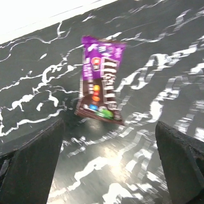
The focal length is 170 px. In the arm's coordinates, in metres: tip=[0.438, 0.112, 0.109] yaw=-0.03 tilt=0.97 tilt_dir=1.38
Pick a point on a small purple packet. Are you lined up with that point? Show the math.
Small purple packet: at (101, 83)
Going straight down, the gripper lands at: (95, 121)
Gap right in the image ≈ 0.004 m
Gap up in the image ≈ 0.051 m
Image right, in the arm's axes = (cos(yaw), sin(yaw)) = (cos(-0.03), sin(-0.03)) = (1.000, -0.030)
Image up, in the arm's axes = (-sin(yaw), cos(yaw)) = (0.030, 1.000)
Move = gap right × image right + gap up × image up = 0.004 × (1.000, -0.030) + 0.051 × (0.030, 1.000) = (0.006, 0.051) m
Goal = tip + move = (0.438, 0.112) + (0.006, 0.051) = (0.444, 0.163) m
Distance to move = √(0.006² + 0.051²) = 0.051 m
Lined up (within 0.02 m)? 0.051 ≥ 0.02, so no
